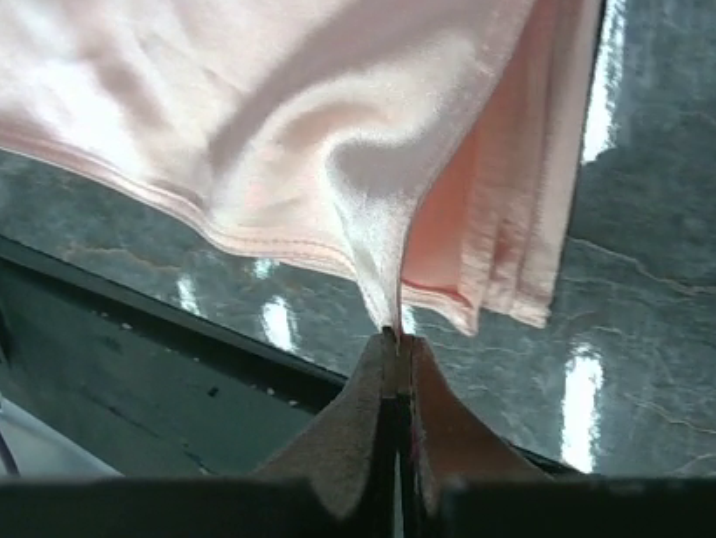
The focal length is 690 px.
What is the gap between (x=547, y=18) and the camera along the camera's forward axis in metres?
0.128

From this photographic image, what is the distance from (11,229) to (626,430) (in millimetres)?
305

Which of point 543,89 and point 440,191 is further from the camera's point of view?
point 440,191

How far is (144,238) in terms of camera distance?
27.0cm

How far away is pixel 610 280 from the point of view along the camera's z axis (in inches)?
5.88

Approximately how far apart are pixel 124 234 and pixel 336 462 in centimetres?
21.9

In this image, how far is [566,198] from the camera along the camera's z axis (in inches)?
5.74

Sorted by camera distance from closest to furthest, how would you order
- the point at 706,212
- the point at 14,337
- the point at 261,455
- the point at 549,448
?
the point at 706,212 → the point at 549,448 → the point at 261,455 → the point at 14,337

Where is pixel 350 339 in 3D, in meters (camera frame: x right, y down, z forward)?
(-0.002, 0.022, 0.218)

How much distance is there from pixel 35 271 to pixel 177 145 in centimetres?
18.0

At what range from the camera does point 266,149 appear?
0.189 metres

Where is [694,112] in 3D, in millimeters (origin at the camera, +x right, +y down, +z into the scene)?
(63, -29, 122)

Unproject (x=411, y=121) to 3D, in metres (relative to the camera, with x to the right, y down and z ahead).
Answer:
(0.012, -0.034, 0.155)

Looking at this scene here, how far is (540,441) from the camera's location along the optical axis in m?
0.185

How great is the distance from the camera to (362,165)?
0.168 m

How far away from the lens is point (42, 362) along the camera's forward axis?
39.7cm

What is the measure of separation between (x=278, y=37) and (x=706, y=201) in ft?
0.360

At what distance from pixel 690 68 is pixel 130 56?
16.9 cm

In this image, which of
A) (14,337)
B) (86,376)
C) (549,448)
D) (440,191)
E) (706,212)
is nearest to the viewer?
(706,212)

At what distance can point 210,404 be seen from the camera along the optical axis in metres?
0.297

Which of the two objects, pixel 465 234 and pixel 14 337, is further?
pixel 14 337

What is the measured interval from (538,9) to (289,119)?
7.4 cm
